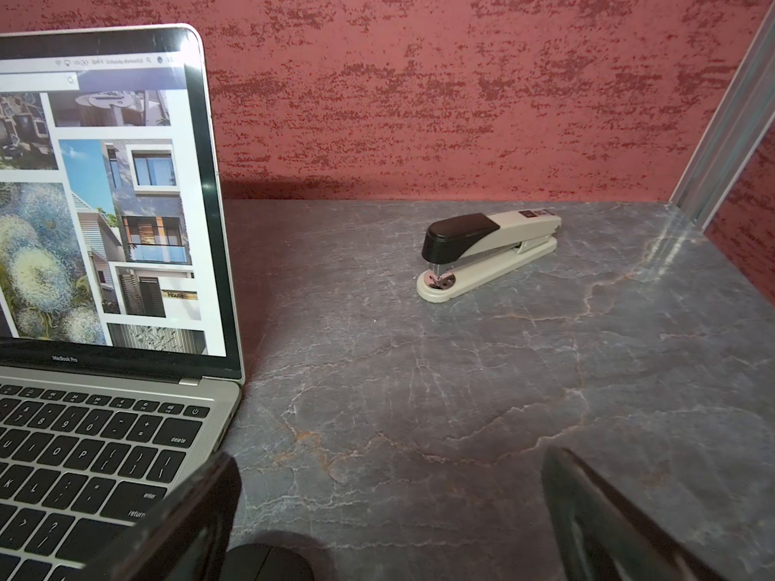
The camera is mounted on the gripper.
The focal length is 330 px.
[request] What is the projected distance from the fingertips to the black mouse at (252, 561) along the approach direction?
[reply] 0.021 m.
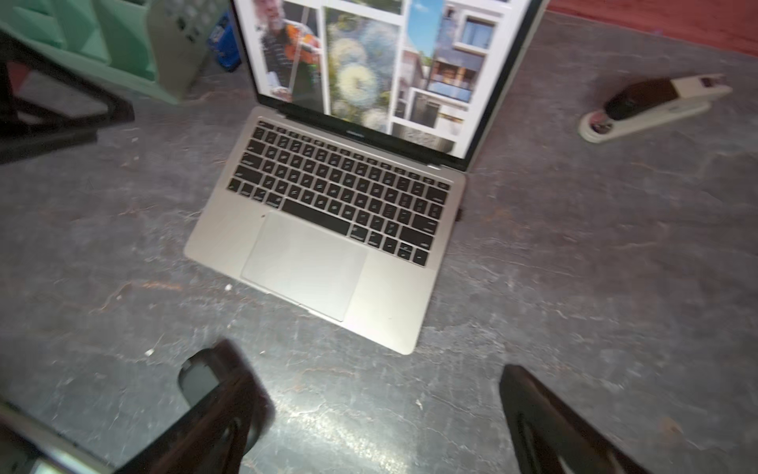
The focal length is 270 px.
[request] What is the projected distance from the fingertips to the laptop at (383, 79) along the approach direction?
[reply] 0.262 m.
